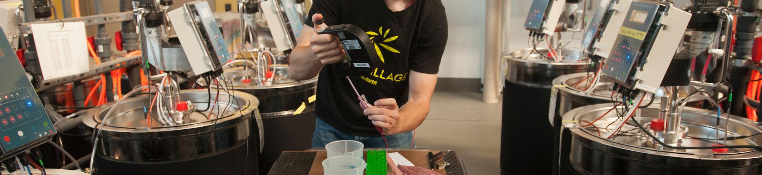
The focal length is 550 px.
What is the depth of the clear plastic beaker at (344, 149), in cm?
139.3
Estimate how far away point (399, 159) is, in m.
1.396
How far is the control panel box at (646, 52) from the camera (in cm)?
149.7
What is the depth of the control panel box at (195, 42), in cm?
187.3
